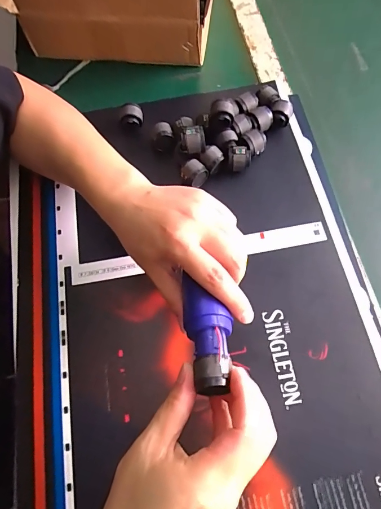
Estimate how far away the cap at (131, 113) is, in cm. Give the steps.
Endpoints: (119, 115), (143, 115)
Real size ≈ 3.1 cm
Apparent size = 143 − 119 = 24 px
Focal length ≈ 350 px
Depth = focal length × real size / apparent size = 350 × 3.1 / 24 = 45.2 cm
